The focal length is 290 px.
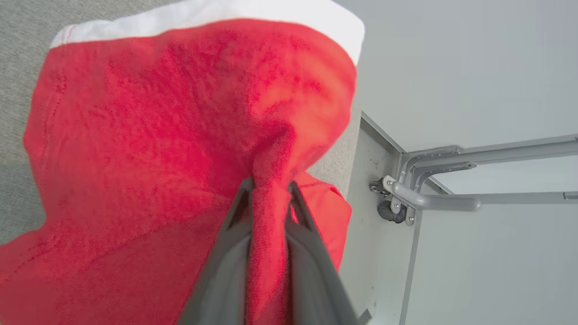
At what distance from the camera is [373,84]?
2.670ft

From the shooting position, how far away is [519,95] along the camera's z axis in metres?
0.736

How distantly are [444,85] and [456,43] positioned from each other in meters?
0.142

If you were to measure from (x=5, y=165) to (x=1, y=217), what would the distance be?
0.096ft

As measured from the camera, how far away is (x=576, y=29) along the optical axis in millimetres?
550

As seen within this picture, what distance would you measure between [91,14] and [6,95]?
0.077 meters

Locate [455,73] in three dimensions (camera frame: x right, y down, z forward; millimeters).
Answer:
(403, -217, 716)

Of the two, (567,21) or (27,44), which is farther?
(567,21)

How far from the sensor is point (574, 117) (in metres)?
0.695

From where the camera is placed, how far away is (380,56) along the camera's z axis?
718 millimetres

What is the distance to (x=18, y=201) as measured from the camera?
5.81 inches

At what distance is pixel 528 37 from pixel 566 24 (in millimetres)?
60

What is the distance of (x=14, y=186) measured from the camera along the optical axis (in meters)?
0.147

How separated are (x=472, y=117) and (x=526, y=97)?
0.131m

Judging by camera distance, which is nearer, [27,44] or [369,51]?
[27,44]

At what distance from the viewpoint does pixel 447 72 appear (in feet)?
2.365

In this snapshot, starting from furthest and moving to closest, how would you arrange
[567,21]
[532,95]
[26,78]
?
[532,95]
[567,21]
[26,78]

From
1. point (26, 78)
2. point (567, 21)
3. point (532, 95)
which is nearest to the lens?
point (26, 78)

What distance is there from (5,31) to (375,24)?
0.640m

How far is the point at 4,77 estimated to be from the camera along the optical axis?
0.489 feet

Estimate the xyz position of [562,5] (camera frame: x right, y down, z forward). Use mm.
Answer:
(489, -281, 518)

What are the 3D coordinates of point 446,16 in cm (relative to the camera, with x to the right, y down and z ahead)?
(31.4, -29.3, 58.8)
